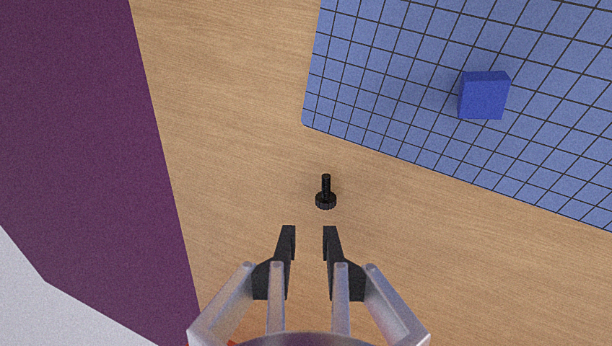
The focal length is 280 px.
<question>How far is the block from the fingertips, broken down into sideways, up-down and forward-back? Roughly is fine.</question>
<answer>Right by 14 cm, up by 8 cm, forward by 8 cm</answer>
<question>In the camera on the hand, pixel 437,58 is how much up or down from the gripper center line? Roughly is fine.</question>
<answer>Up by 11 cm</answer>
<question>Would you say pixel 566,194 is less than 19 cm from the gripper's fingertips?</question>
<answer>No</answer>
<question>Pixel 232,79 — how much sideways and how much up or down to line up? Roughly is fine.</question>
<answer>Left by 10 cm, up by 9 cm</answer>
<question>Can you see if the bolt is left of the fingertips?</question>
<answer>No</answer>
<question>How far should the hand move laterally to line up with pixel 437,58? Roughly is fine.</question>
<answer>Right by 11 cm</answer>
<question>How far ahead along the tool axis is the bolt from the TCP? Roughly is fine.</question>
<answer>Approx. 17 cm</answer>
